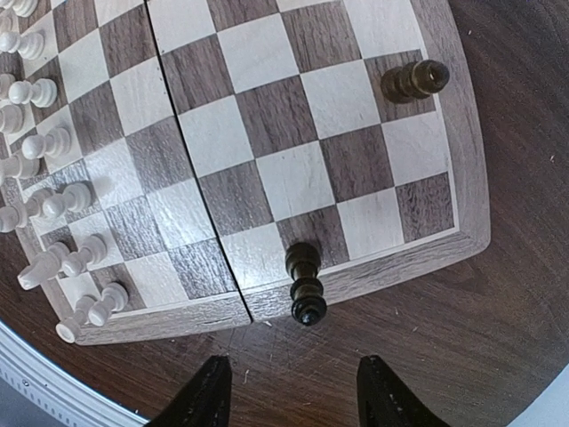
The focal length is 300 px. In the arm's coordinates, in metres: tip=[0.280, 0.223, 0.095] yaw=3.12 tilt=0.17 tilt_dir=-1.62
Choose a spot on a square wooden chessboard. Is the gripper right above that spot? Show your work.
Square wooden chessboard: pixel (261, 89)
Going straight down, the gripper lands at: (292, 288)
Offset right in the picture ≈ -0.012 m
Offset up in the picture ≈ 0.098 m
Picture right, in the arm's axes = (cos(yaw), sin(yaw)) = (cos(3.12), sin(3.12)) = (-1.000, 0.022)
Picture up, in the arm's axes = (-sin(yaw), cos(yaw)) = (-0.022, -1.000)
Move = offset right × picture right + offset up × picture up = -0.012 × (-1.000, 0.022) + 0.098 × (-0.022, -1.000) = (0.010, -0.098) m
Target = tip + move = (0.280, 0.223) + (0.010, -0.098) = (0.290, 0.125) m
Length of the move = √(0.010² + (-0.098)²) = 0.099 m
Lined up (within 0.02 m)? 0.099 ≥ 0.02, so no
